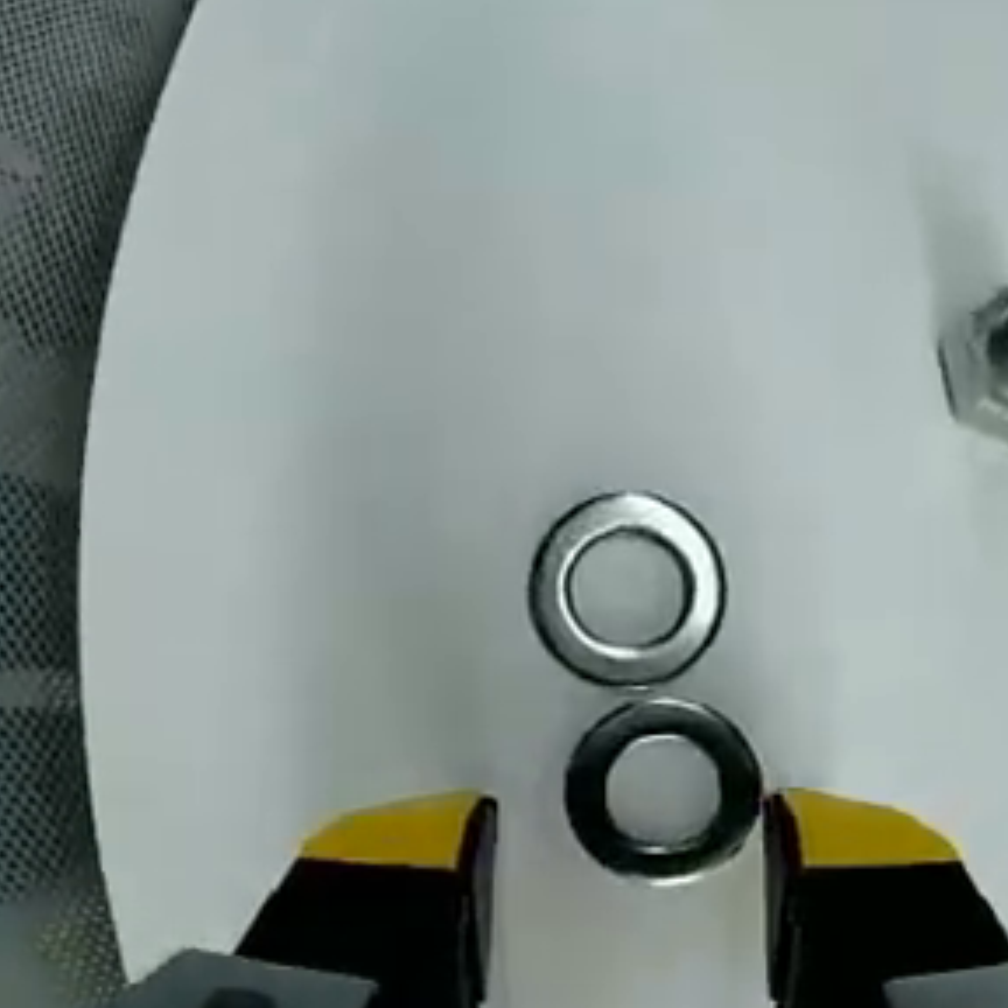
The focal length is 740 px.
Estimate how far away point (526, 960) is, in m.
0.121
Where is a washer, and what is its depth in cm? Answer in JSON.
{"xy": [631, 512], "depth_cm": 14.0}
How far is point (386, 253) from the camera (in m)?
0.158
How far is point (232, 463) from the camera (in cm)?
14.8
